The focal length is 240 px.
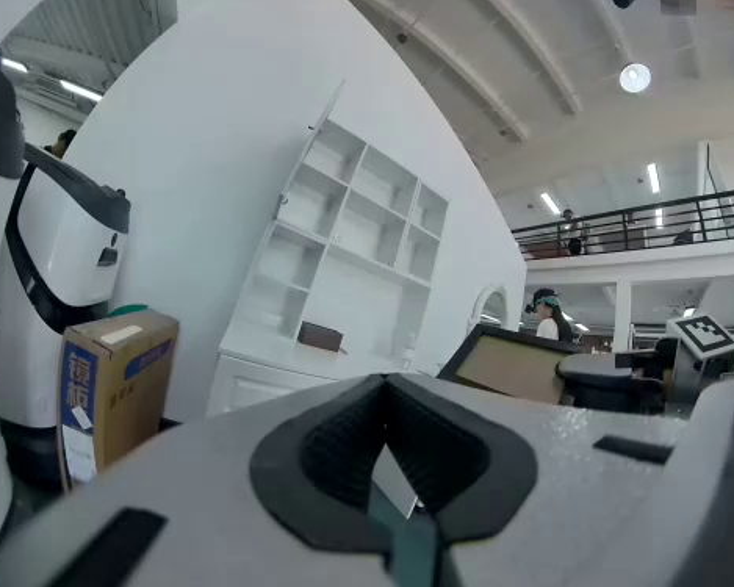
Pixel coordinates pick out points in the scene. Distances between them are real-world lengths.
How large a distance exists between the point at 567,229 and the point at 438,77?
353.2 centimetres

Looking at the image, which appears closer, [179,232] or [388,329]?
[179,232]

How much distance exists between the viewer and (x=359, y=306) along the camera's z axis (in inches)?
58.49

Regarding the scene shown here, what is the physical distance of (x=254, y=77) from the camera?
106.1 centimetres

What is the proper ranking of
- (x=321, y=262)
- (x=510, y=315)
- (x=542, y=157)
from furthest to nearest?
(x=542, y=157) → (x=510, y=315) → (x=321, y=262)

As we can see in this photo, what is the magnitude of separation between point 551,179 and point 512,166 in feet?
2.749

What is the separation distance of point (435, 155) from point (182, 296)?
6.706ft

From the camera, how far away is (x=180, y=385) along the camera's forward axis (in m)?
1.031

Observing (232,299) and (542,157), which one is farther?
(542,157)

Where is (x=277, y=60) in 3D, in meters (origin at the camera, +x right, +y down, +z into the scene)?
(-0.640, -1.559, 1.102)

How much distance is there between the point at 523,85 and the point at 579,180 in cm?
205.7

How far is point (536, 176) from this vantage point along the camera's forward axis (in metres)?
3.354

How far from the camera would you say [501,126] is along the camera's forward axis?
3.461 metres

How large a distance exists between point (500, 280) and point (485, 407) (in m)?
2.439

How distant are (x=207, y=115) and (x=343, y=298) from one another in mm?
1377

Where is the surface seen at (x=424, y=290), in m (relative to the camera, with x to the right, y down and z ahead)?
(0.366, -0.016, 1.471)

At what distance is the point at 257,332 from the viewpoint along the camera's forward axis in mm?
1036

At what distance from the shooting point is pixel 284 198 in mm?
836

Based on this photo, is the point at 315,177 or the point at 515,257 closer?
the point at 315,177

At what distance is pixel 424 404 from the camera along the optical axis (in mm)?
86

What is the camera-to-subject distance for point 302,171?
3.685 ft

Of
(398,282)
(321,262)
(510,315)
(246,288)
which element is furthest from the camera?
(510,315)

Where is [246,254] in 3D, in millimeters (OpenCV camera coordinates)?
(-641, -195, 1173)
